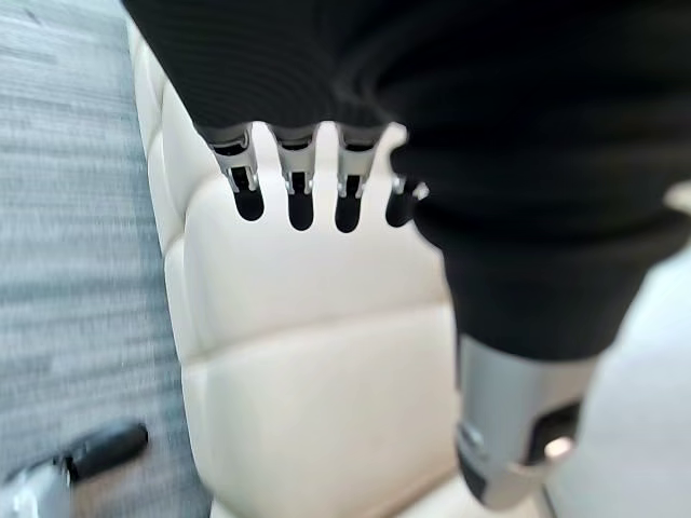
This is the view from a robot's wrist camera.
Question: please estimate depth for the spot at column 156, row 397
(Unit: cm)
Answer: Approximately 60.6 centimeters.

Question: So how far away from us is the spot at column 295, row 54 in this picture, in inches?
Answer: It's 2.4 inches away.

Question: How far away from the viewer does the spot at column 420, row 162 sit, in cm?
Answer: 6.1 centimeters or so.

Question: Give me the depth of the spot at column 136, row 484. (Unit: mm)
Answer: Close to 561 millimeters.

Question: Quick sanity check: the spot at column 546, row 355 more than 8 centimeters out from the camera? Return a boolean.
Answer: false

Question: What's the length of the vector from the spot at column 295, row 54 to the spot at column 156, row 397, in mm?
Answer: Just about 689 millimeters.

